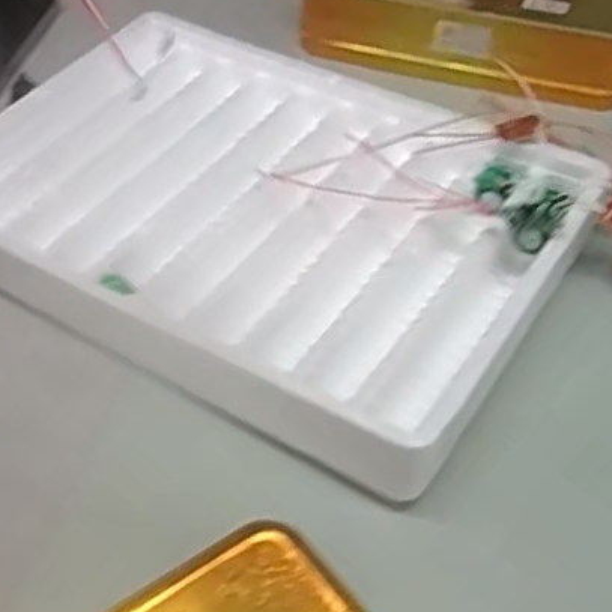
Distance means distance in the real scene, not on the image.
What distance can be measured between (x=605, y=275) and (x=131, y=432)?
0.917 feet

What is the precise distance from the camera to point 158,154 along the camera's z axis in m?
0.55

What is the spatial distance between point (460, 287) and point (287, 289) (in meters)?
0.09

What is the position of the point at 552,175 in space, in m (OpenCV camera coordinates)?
(0.139, -0.075, 0.528)

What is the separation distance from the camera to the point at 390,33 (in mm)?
656

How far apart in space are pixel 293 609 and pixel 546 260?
0.22m

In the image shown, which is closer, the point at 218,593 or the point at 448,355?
the point at 218,593

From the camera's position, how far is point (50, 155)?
541 mm

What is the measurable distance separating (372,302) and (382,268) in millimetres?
26

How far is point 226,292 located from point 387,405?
4.25 inches

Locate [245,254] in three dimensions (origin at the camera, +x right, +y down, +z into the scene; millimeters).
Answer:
(-33, -28, 492)

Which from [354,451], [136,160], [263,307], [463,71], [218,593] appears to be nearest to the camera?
[218,593]

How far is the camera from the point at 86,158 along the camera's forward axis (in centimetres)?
54.2

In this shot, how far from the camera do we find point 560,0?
25.24 inches

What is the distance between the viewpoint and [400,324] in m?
0.46

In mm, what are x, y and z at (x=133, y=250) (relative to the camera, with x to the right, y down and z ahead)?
(-96, -31, 489)

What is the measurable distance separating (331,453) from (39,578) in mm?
143

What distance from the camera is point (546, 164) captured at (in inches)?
21.36

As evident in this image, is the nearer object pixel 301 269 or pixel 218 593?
pixel 218 593

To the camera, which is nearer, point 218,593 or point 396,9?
point 218,593

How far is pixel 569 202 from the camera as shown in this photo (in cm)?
51.4

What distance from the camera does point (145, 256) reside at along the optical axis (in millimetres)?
486

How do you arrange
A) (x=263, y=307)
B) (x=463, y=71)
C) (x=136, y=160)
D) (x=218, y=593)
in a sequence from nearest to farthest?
(x=218, y=593), (x=263, y=307), (x=136, y=160), (x=463, y=71)
